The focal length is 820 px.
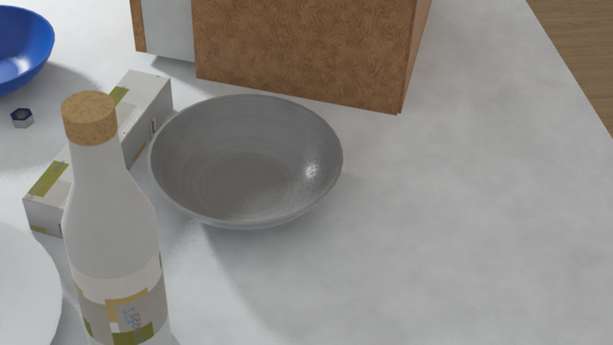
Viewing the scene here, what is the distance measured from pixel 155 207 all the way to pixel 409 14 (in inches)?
11.47

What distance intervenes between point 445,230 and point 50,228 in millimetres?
340

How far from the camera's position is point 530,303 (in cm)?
66.6

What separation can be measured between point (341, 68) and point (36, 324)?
0.38 m

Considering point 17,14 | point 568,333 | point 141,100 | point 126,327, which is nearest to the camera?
point 126,327

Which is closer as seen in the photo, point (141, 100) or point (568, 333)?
point (568, 333)

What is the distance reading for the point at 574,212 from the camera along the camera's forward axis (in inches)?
29.31

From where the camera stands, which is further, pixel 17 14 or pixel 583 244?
pixel 17 14

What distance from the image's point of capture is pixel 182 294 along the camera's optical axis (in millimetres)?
661

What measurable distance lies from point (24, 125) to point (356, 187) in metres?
0.33

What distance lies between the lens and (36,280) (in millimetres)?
647

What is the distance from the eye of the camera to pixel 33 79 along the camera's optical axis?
2.828ft

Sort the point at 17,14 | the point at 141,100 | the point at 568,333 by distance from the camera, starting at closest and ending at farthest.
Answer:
the point at 568,333
the point at 141,100
the point at 17,14

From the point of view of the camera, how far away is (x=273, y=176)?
75.9 cm

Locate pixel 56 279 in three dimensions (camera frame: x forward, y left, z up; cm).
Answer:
(64.3, 19.6, -8.4)

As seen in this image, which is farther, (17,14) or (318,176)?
(17,14)

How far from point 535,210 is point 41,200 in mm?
433

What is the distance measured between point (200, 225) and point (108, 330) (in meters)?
0.17

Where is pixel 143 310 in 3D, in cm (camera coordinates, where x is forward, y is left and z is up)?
(55.7, 11.1, -9.4)

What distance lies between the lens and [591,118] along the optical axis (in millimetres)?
846

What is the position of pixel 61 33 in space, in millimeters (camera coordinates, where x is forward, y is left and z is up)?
(925, 276, 156)

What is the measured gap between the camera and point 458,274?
0.69 metres

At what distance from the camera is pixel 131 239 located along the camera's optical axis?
511 mm
